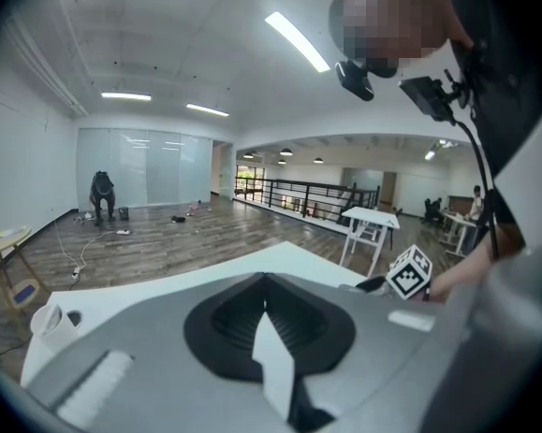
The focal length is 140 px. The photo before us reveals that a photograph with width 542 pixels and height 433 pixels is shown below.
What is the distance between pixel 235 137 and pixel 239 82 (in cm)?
209.7

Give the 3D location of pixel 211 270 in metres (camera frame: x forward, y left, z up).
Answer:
(0.393, 0.178, -0.166)

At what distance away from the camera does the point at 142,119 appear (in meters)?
2.523

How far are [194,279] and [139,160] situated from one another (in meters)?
4.588

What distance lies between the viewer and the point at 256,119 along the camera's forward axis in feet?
13.259

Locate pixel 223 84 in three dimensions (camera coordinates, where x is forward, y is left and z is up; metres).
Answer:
(2.775, 1.230, 3.549)

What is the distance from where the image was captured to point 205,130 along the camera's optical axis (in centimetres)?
391.3

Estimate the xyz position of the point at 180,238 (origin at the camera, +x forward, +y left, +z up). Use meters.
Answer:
(2.003, 1.442, -0.363)

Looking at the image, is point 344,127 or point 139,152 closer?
point 344,127

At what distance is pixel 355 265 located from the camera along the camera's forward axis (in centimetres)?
179.1

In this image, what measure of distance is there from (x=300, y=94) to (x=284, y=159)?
228.6cm

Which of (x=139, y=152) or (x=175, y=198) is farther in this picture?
(x=175, y=198)

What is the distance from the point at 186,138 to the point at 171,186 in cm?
158.6

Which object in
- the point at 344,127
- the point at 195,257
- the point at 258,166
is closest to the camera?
the point at 195,257

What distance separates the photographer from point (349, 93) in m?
2.154

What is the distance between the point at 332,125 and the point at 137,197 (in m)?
5.355

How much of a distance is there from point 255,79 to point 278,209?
3.616 metres

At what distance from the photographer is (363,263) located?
1.831m

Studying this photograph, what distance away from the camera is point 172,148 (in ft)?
11.172

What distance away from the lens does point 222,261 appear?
64.82 inches

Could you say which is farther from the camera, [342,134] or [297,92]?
[297,92]

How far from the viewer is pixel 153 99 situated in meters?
2.496

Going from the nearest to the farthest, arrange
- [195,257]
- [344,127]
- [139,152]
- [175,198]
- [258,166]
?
1. [195,257]
2. [344,127]
3. [139,152]
4. [175,198]
5. [258,166]
